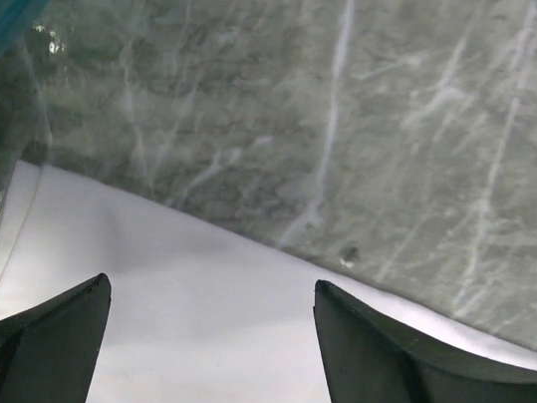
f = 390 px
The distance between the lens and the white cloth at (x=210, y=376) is 224mm.
